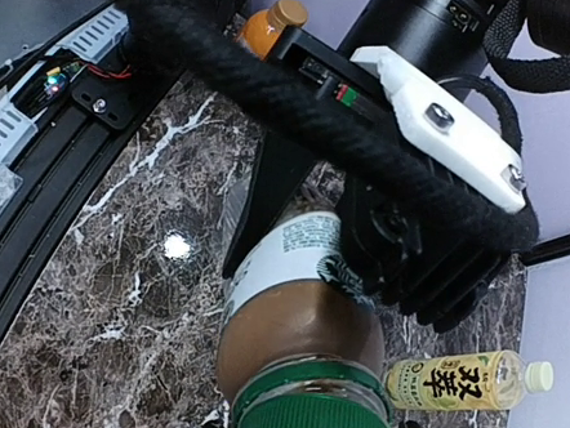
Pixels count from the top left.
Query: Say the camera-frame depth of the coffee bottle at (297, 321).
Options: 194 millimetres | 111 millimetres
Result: 111 millimetres
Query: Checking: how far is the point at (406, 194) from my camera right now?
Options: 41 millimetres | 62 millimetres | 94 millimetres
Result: 62 millimetres
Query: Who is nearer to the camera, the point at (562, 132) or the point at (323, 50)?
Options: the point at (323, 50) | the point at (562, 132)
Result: the point at (323, 50)
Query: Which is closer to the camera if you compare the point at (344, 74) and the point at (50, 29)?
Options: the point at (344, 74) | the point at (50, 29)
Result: the point at (344, 74)
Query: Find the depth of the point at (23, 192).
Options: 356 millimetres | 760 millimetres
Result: 356 millimetres
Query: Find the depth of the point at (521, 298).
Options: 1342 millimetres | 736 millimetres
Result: 736 millimetres
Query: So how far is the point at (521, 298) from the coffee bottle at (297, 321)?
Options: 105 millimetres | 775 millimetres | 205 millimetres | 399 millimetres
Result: 775 millimetres
